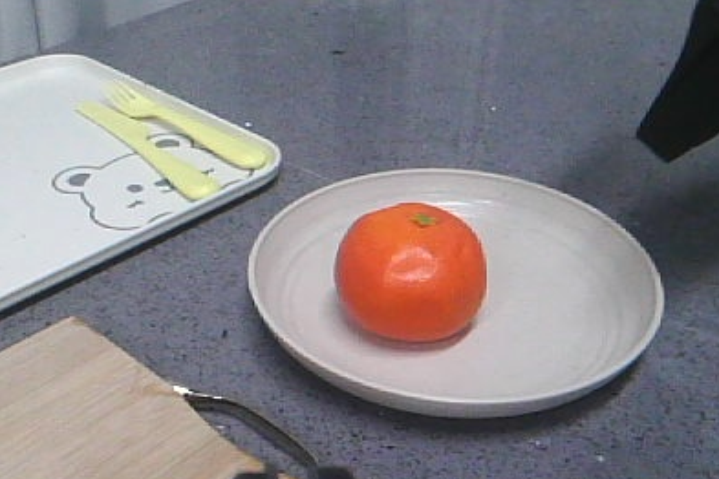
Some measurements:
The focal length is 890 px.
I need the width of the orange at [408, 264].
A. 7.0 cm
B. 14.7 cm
A. 7.0 cm
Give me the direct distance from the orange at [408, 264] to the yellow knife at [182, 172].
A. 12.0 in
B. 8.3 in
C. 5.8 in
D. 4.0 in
B. 8.3 in
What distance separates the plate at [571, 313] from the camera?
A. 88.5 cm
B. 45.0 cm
B. 45.0 cm
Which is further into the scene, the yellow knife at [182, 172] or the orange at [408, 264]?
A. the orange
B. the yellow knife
B. the yellow knife
